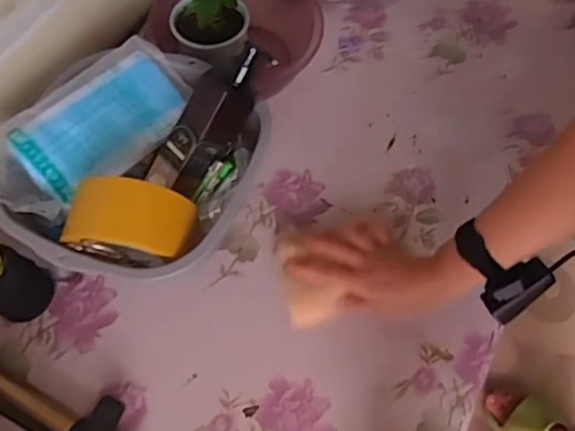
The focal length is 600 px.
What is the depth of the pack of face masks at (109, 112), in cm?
66.2
